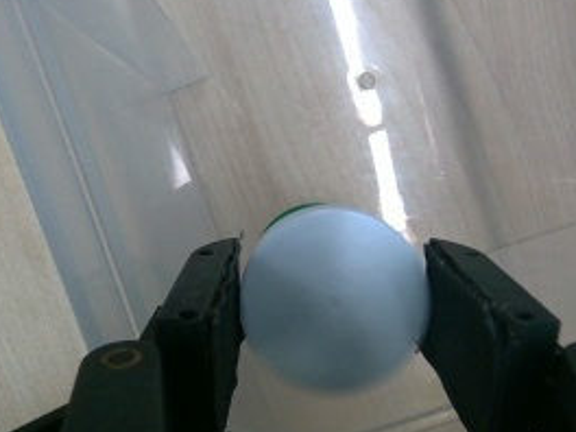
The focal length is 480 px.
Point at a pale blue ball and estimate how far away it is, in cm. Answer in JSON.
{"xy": [334, 313], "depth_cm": 8.7}
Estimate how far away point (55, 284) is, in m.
0.18
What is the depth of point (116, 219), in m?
0.17
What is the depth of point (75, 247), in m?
0.17
